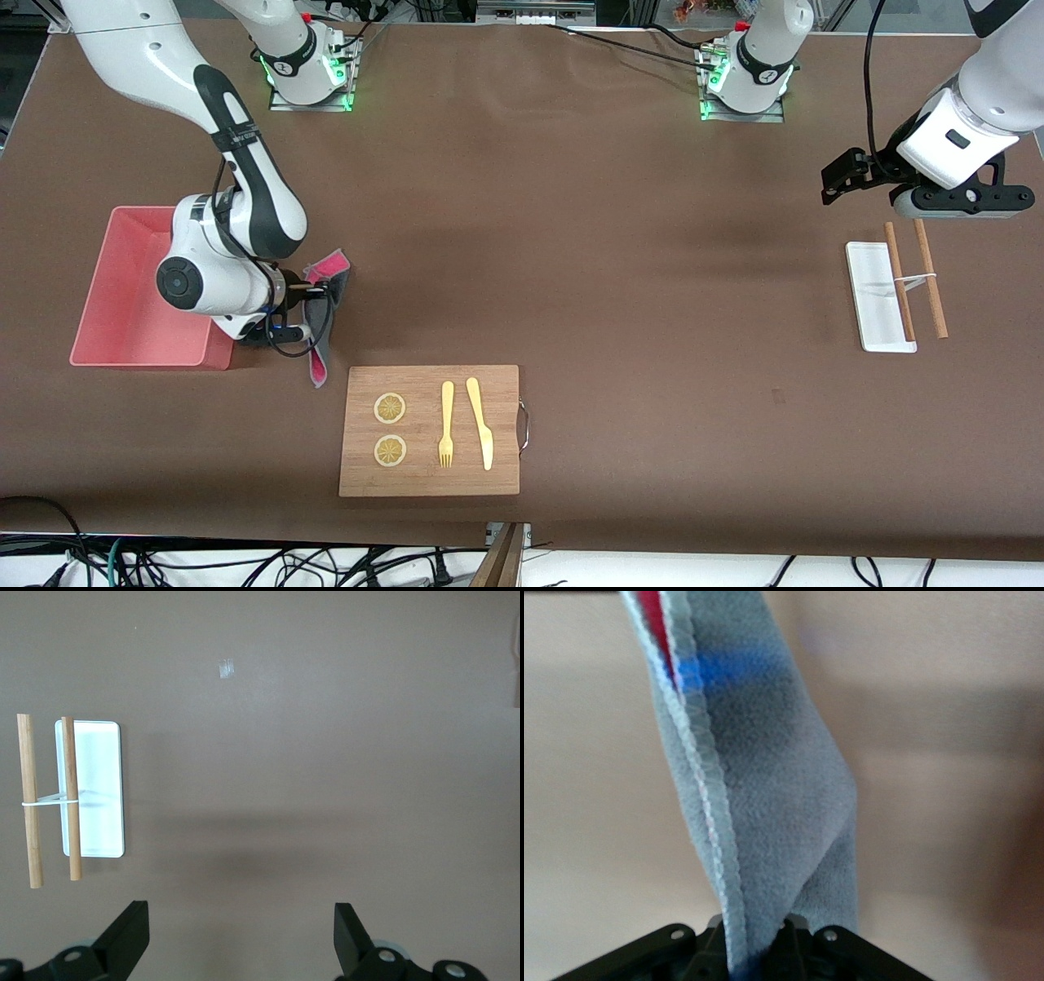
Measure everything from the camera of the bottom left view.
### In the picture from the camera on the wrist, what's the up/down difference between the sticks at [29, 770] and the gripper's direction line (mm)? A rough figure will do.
up by 66

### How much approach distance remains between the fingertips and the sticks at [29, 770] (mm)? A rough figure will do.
259

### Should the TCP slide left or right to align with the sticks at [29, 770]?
left

